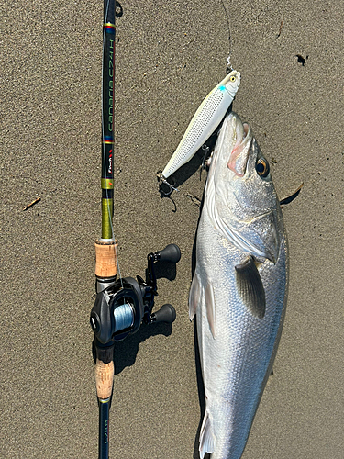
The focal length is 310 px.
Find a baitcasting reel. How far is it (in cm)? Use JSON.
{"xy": [130, 302], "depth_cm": 31.5}
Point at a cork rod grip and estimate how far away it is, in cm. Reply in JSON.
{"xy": [104, 378], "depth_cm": 32.9}
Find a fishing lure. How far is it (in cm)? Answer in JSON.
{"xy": [204, 122], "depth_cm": 33.6}
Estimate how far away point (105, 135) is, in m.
0.319
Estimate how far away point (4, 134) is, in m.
0.309
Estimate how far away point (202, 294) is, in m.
0.345
